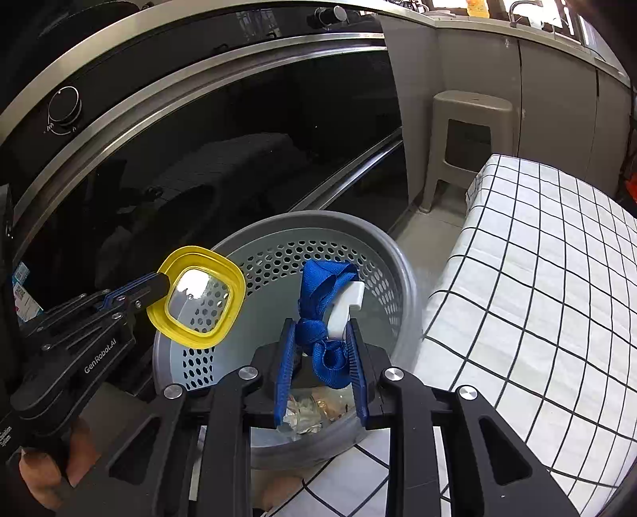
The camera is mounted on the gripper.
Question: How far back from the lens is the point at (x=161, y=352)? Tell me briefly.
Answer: The camera is separated from the point at (x=161, y=352) by 20.0 centimeters.

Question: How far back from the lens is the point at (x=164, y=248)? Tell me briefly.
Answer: The camera is separated from the point at (x=164, y=248) by 28.8 centimeters.

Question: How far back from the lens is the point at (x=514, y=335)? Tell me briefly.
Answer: The camera is separated from the point at (x=514, y=335) by 14.5 centimeters.

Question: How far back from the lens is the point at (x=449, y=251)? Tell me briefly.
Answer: The camera is separated from the point at (x=449, y=251) by 76.0 centimeters.

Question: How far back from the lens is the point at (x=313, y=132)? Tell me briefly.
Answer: The camera is separated from the point at (x=313, y=132) by 39.0 centimeters.

